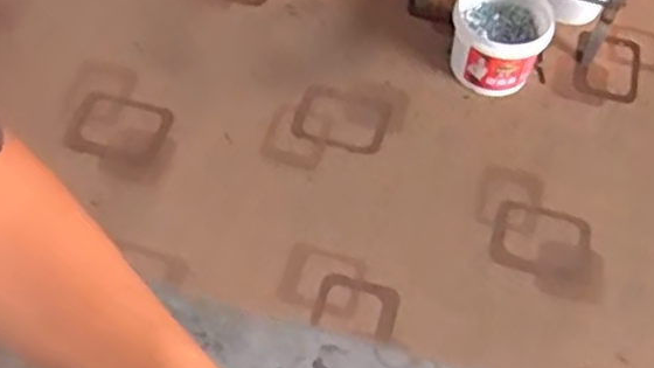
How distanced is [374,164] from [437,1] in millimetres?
417

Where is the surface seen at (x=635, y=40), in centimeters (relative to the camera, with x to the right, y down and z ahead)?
(64.8, -30.1, 162.1)

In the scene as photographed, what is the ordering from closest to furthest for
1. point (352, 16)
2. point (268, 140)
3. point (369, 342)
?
point (369, 342) < point (268, 140) < point (352, 16)

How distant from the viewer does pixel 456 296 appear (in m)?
1.33

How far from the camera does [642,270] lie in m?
1.36

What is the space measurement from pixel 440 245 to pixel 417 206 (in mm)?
90

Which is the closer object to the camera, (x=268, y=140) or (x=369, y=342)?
(x=369, y=342)

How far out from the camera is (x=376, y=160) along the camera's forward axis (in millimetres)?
1481

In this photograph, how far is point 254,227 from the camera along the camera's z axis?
1417 mm

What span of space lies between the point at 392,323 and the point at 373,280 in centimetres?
8.3

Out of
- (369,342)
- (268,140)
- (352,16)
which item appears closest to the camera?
(369,342)

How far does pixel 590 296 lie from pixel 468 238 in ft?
0.77

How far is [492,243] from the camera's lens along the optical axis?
1.40 meters

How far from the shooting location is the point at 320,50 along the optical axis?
5.280 ft

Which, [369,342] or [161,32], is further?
[161,32]

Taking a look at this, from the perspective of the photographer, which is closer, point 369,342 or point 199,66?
point 369,342

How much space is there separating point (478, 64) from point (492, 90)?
0.260 feet

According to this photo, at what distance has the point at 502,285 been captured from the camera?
1.35 m

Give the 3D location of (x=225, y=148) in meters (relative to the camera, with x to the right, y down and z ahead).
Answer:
(-0.186, -0.064, 1.497)

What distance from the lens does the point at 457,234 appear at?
140.4 cm

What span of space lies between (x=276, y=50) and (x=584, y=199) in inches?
26.04

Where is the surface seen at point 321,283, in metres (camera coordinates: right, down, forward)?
(-0.007, 0.171, 1.357)

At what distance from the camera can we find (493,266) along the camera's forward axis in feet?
4.47
